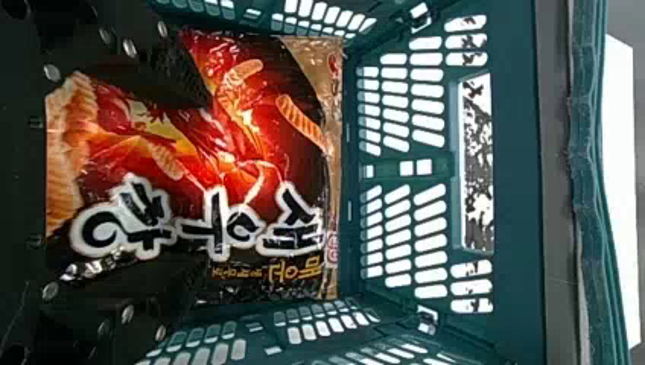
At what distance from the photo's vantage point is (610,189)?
7.494 ft

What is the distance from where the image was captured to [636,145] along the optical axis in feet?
8.319

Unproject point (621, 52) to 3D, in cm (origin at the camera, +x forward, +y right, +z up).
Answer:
(242.4, 221.1, 95.3)

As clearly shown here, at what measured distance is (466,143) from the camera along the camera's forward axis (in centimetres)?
150.9

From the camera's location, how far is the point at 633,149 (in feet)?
8.198

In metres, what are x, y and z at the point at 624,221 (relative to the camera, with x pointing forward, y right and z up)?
(2.378, 2.195, -0.294)

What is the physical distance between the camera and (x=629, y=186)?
7.994ft

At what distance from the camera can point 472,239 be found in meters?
1.497

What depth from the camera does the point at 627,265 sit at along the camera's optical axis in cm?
238.9

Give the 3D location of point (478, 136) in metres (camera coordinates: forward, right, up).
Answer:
(1.545, 0.732, 0.211)

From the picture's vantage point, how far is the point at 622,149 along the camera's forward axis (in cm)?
240.1

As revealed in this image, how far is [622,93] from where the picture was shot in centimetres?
242.7
